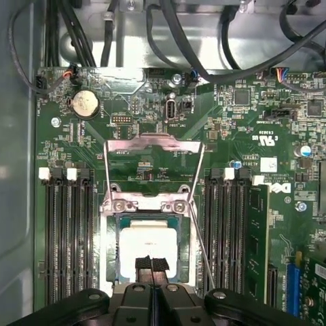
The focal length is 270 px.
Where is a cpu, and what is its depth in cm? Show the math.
Pixel: (148, 247)
Edge pixels: (119, 250), (177, 250)
Size in the image = 177 - 119 = 58 px
True size ≈ 4.5 cm
Distance = focal length · true size / size in the image = 270 · 4.5 / 58 = 20.9 cm
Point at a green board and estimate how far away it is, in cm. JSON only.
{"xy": [89, 142], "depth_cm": 21.6}
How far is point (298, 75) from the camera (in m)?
0.215
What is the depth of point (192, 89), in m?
0.216
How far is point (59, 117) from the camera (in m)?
0.216
